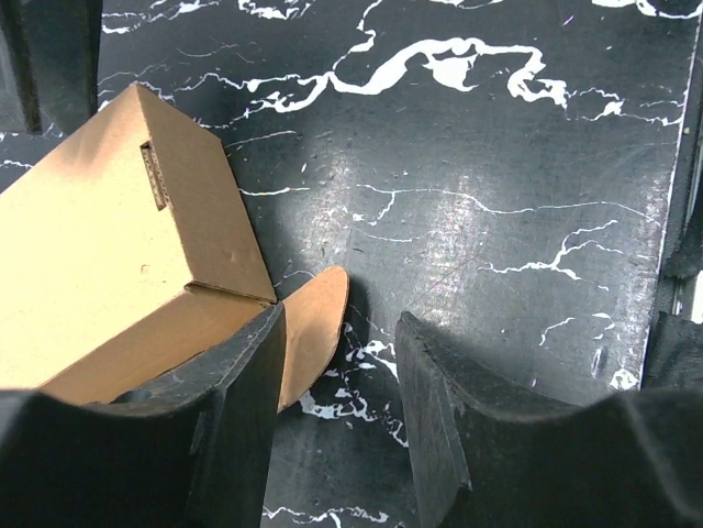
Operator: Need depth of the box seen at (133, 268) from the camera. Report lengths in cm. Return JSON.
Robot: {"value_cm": 14.5}
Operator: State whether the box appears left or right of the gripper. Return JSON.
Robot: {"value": "left"}
